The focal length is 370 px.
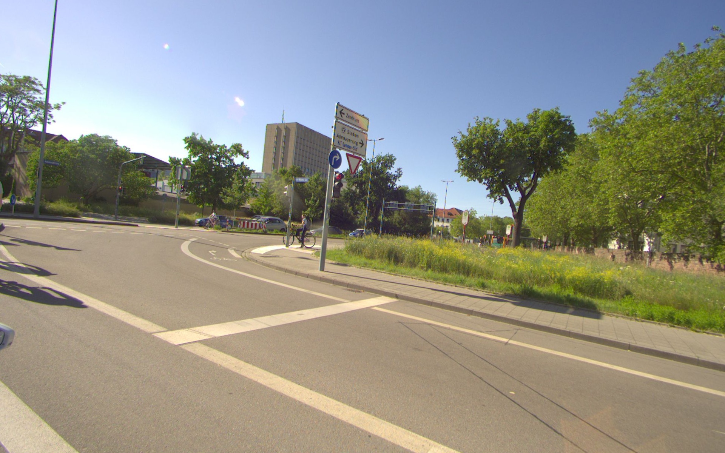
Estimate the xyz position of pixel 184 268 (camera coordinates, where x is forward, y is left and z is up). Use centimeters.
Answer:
(1017, 489, -84)

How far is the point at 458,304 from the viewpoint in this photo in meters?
9.20

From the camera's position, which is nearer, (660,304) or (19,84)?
(660,304)

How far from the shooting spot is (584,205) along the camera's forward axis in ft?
131

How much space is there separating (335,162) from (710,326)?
10.6 meters

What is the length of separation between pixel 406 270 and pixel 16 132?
65.8 m

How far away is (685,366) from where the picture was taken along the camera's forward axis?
21.1ft

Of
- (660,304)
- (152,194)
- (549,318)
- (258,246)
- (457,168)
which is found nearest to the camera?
(549,318)

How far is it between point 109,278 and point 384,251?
9.69 m

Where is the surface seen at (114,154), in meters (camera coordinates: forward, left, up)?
(38.69, 25.88, 8.25)

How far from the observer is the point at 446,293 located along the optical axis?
10523 millimetres

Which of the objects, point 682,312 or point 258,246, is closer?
point 682,312

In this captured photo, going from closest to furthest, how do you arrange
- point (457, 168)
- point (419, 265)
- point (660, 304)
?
point (660, 304) < point (419, 265) < point (457, 168)

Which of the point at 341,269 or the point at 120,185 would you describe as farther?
the point at 120,185

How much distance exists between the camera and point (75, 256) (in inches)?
383

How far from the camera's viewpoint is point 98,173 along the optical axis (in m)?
37.2

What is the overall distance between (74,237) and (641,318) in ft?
59.9

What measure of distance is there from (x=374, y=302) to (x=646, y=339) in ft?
18.6

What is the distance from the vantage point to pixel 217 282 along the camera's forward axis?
8.65 metres

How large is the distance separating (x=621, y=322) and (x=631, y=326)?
0.30 metres

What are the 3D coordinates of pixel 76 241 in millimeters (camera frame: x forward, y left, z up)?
(12711, 9812, -164)

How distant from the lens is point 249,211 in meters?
72.4

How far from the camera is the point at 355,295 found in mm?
9306
